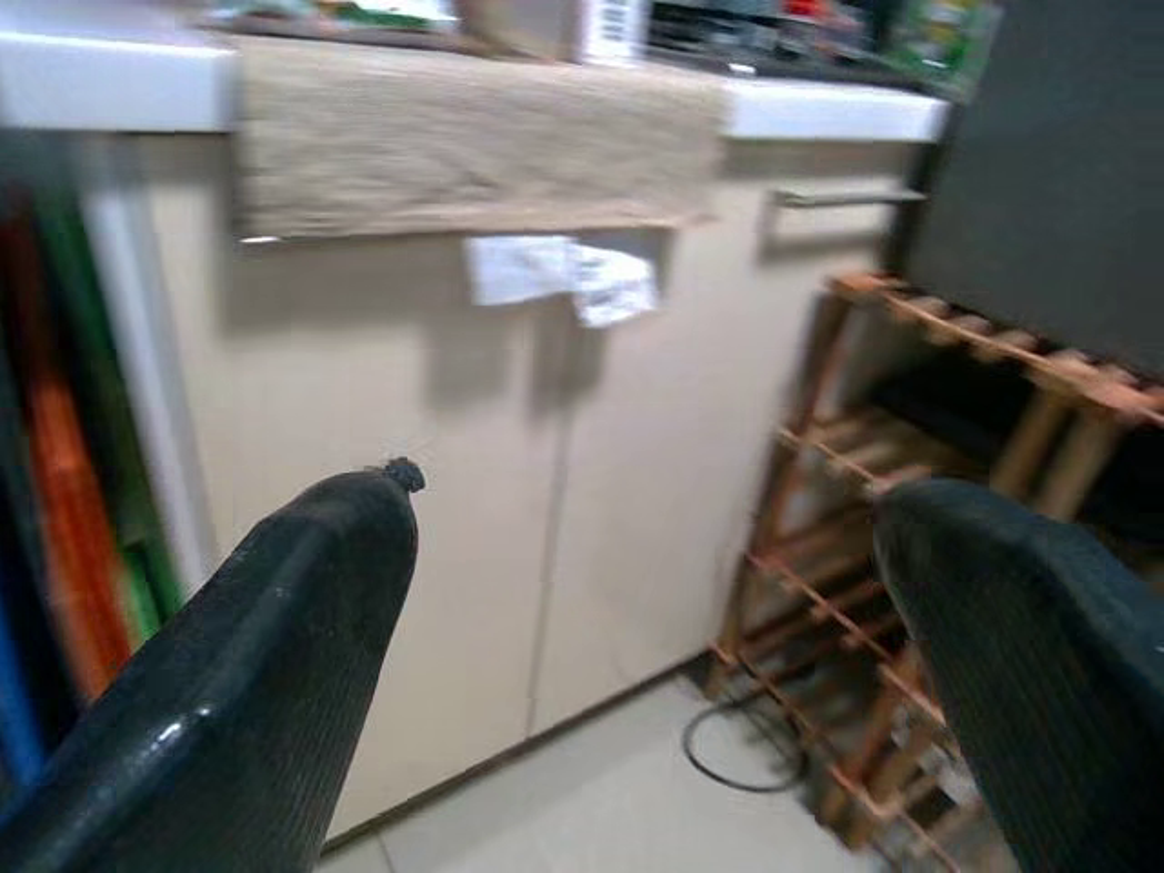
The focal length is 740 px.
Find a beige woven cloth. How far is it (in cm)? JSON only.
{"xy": [361, 137], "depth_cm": 39.1}
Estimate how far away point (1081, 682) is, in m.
0.06
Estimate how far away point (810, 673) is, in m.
1.01
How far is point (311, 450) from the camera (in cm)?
49.0
